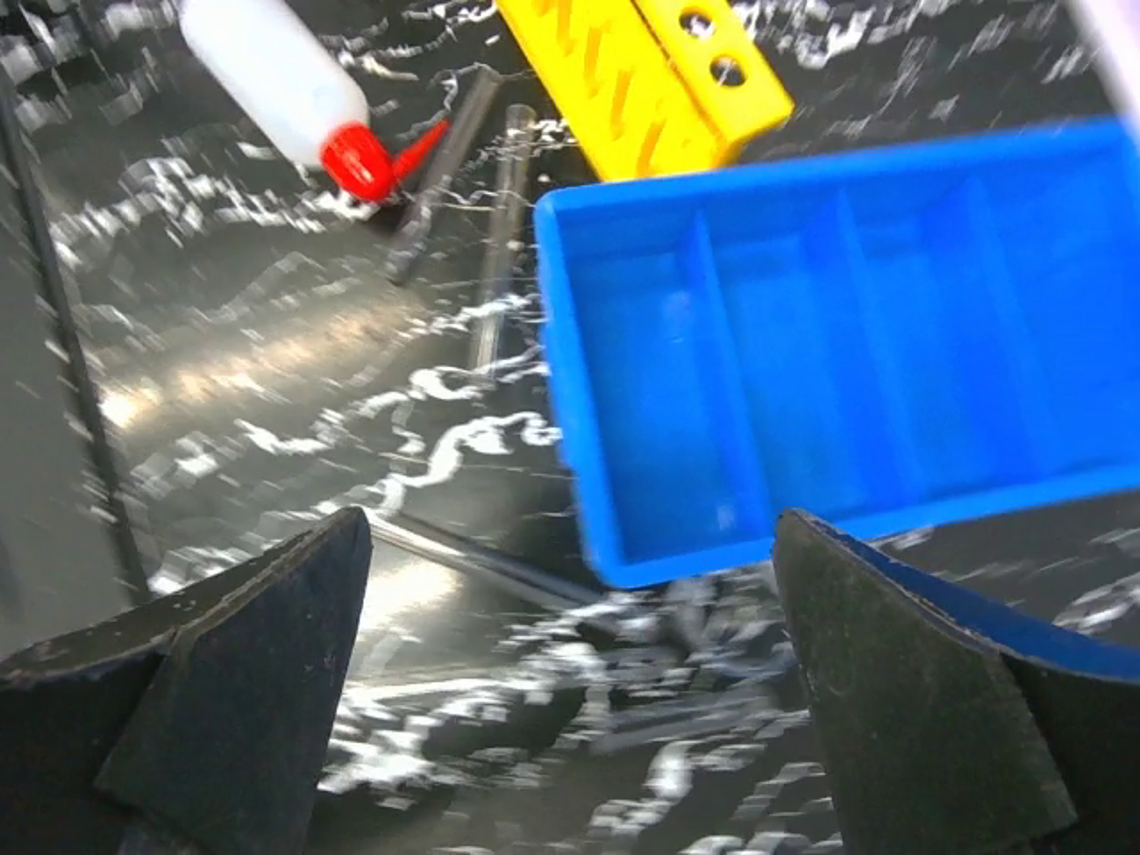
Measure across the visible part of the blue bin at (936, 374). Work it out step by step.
Actual size ≈ 19.8 cm
Edges: (829, 157), (877, 535)
Size in pixels = √((877 - 829)² + (535 - 157)²) = 381 px
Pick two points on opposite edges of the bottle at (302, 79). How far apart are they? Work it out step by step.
Actual size ≈ 5.7 cm
Edges: (264, 131), (325, 50)
Size in pixels = √((325 - 264)² + (131 - 50)²) = 101 px
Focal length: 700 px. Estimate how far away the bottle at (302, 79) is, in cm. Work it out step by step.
Depth = focal length · actual size / size in pixels = 700 · 5.7 / 101 = 39.5 cm
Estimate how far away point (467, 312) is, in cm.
42.4
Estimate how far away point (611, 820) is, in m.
0.387
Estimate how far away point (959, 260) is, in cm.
41.9
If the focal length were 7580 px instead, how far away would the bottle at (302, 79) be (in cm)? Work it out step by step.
Depth = focal length · actual size / size in pixels = 7580 · 5.7 / 101 = 427.8 cm
